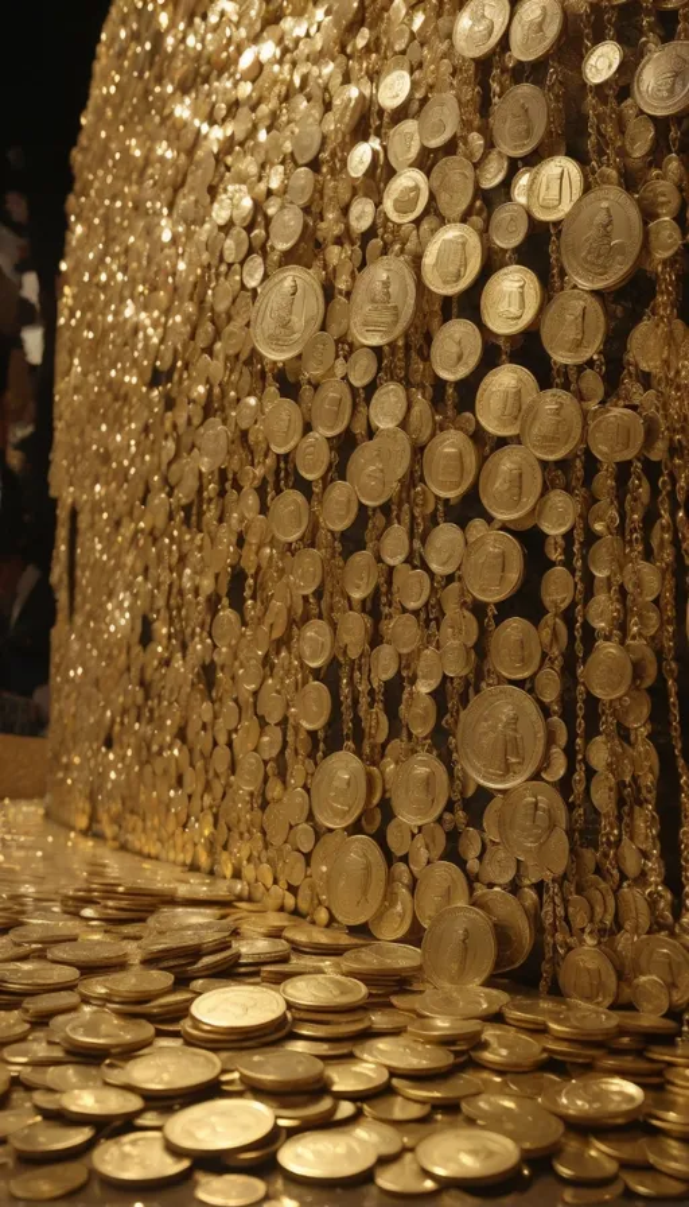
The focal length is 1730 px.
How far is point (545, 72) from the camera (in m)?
0.598
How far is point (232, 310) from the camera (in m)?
0.762
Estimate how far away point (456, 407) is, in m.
0.622
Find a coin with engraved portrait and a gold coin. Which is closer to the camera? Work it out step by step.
Coin with engraved portrait: at (602, 237), depth ~ 56.4 cm
Gold coin: at (218, 1126), depth ~ 46.8 cm
Comparison: 46.8 < 56.4
Answer: gold coin
